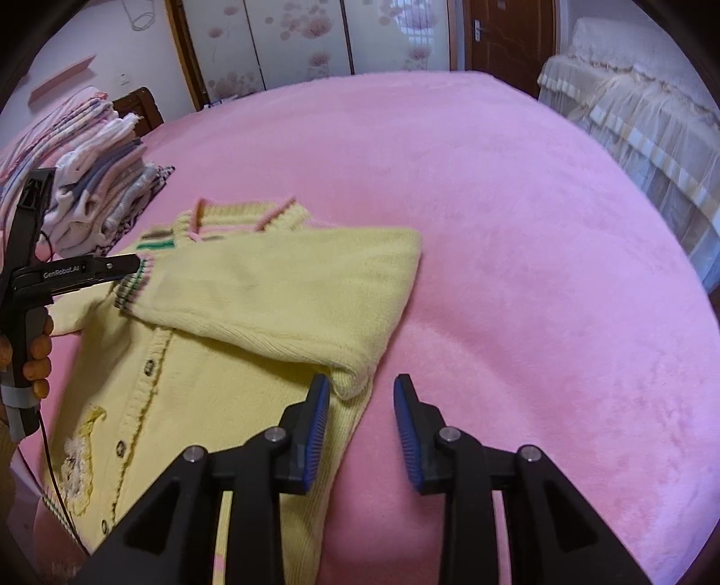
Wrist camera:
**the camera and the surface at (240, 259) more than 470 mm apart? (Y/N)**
N.

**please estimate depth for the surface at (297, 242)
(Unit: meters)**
It's 0.203 m away.

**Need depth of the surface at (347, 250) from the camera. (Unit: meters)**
Around 0.190 m.

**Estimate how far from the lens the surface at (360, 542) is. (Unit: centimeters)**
Close to 10.1 cm.

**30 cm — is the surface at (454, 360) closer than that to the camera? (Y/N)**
Y.

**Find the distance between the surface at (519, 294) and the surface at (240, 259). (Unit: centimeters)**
roughly 21.1 cm

